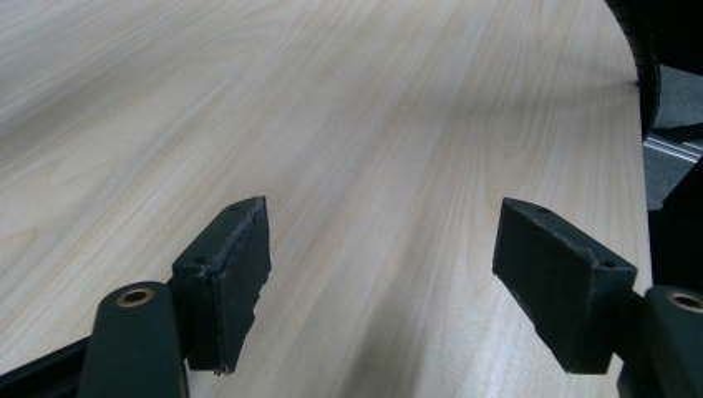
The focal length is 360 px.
<question>Please tell me whether the tabletop @ [332, 125] or the point at [300, 30] is farther from the camera.</question>
<answer>point at [300, 30]</answer>
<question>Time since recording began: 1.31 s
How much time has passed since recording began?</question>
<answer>1.31 seconds</answer>
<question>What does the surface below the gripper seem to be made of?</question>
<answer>It seems to be made of wood or a wood-look laminate with a pale grain.</answer>
<question>Depth reading at the point at [382, 231] (cm)? Round it. Just the number.</question>
<answer>16</answer>
<question>Depth to the point at [564, 148], please. I need it in cm. Round it. Just the number.</question>
<answer>19</answer>
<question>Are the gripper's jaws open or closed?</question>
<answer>Open, with nothing between them.</answer>
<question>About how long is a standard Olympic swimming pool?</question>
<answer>A standard Olympic swimming pool is 50 metres long.</answer>
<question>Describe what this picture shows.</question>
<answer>Two black gripper jaws are held apart over a bare, light wood-grain tabletop, with dark objects and a bit of grey floor visible past the table's edge on the right.</answer>
<question>how much deeper in the frame is the point at [344, 24] than the point at [430, 276]
I need it in cm. Round it. Just the number.</question>
<answer>10</answer>
